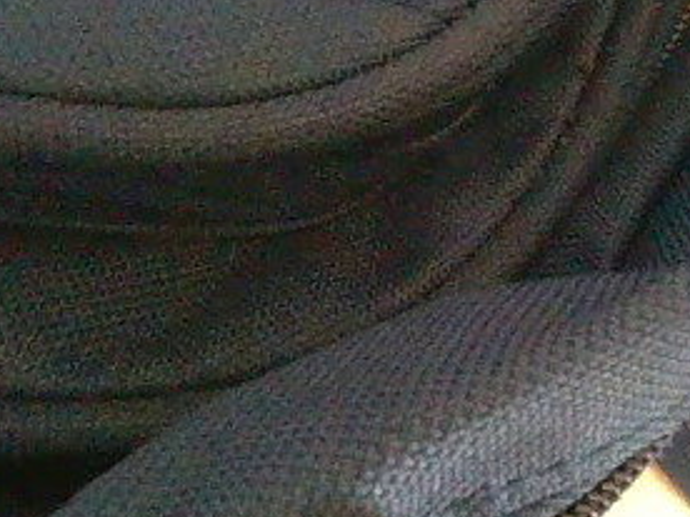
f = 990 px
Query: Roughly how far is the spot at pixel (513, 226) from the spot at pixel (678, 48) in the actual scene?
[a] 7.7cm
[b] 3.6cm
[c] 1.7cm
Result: b
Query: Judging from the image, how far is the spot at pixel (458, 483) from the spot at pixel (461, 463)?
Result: 0.2cm.
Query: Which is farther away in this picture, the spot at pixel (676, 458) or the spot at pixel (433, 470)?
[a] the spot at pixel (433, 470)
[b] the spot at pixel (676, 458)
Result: b
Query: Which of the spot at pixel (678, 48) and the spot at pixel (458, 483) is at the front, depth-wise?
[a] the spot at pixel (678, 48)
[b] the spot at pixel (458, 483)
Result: b
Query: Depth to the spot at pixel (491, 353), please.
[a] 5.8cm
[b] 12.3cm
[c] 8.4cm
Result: c
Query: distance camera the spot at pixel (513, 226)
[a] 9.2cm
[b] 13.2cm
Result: b
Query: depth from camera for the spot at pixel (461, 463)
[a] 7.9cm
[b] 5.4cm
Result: a
